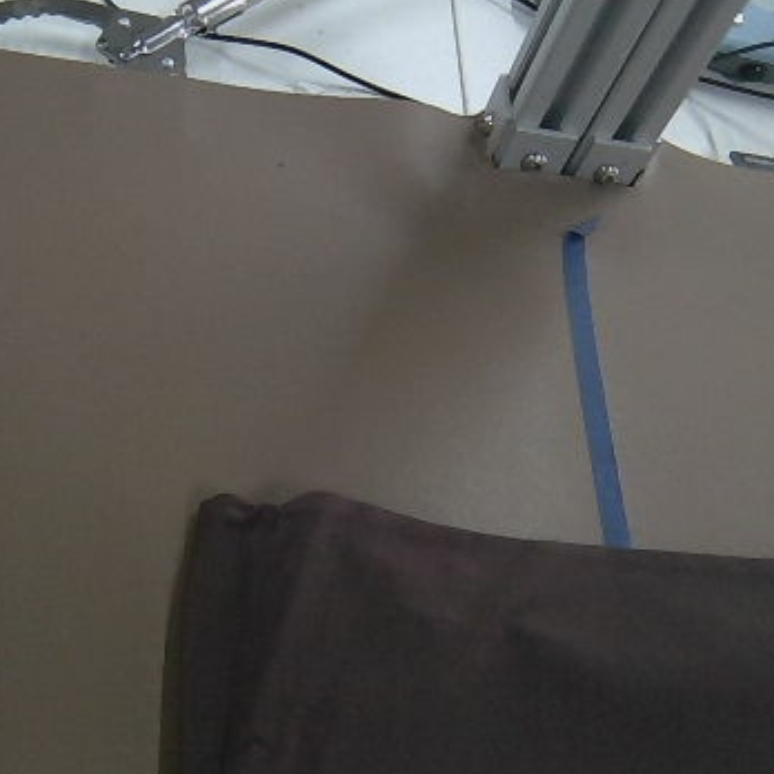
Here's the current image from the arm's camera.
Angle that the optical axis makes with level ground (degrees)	54
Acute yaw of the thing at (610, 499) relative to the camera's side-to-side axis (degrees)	89
